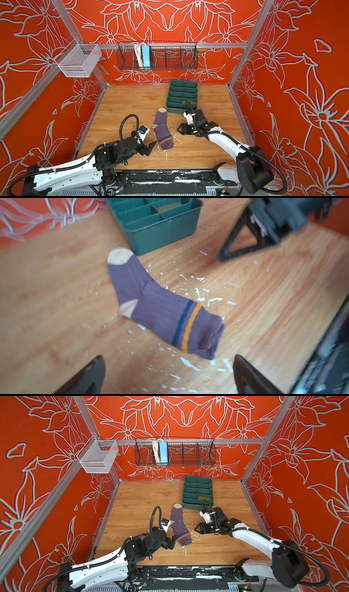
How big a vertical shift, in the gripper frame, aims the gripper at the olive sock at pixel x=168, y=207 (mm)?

up by 114

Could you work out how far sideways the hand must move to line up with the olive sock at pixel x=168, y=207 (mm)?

right by 10

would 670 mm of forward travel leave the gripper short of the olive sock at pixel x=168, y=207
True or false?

false

